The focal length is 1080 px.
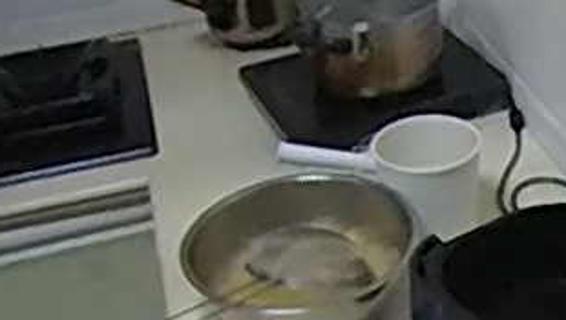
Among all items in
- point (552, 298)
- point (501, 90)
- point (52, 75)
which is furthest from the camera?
point (52, 75)

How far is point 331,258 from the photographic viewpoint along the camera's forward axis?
4.255 ft

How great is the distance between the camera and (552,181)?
1552 mm

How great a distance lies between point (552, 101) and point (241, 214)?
22.34 inches

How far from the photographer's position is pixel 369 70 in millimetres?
1682

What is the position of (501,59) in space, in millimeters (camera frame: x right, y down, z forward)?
(374, -173, 1847)

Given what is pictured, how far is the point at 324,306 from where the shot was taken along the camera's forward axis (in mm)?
1267

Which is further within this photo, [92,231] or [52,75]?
[52,75]

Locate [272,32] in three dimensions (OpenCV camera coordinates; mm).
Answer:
(-19, -254, 2176)

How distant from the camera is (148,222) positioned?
1.801m

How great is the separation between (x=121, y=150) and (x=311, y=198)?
49.9cm

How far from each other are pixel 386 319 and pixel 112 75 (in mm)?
965

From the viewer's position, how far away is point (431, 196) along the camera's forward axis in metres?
1.410

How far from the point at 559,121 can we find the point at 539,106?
4.6cm

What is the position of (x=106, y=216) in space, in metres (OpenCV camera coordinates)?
(-0.287, 0.093, 1.784)

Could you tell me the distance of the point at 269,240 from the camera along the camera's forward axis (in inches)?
54.33

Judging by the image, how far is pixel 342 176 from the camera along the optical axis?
1432 mm

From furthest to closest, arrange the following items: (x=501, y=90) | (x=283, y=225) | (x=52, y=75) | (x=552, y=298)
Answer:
1. (x=52, y=75)
2. (x=501, y=90)
3. (x=283, y=225)
4. (x=552, y=298)

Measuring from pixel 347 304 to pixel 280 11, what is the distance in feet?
3.297

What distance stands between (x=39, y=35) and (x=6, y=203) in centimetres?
74.3

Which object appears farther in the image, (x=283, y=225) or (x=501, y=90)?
(x=501, y=90)

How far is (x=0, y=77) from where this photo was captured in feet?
6.302

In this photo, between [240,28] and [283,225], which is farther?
[240,28]
